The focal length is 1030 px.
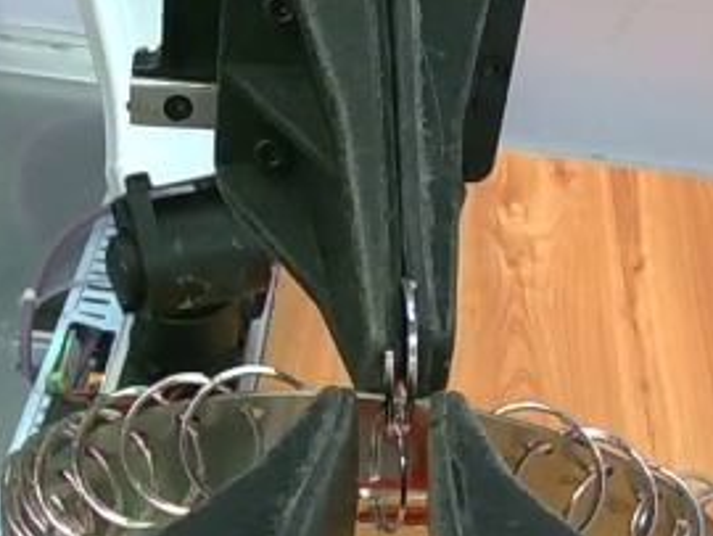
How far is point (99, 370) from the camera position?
648 mm

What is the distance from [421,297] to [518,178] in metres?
0.664

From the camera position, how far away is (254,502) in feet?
0.328

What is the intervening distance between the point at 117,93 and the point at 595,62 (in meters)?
0.446

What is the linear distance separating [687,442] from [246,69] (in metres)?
0.520

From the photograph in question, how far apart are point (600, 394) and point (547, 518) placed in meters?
0.589

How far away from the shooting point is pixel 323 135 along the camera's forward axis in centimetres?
18.0

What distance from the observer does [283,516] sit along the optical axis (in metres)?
0.097

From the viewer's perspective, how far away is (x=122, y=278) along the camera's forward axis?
21.40 inches

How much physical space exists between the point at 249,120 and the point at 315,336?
47.5 centimetres

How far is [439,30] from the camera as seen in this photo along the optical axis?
16.6cm

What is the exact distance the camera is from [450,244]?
156 mm

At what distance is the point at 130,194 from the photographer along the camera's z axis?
0.524 meters

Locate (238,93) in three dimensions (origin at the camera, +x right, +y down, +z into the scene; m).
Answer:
(-0.023, -0.034, 0.204)

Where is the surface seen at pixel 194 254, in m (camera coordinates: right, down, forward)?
(-0.082, -0.007, 0.534)

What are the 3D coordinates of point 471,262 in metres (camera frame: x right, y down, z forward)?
(0.083, -0.004, 0.736)

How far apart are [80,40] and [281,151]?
701mm

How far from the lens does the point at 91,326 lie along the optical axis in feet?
2.178
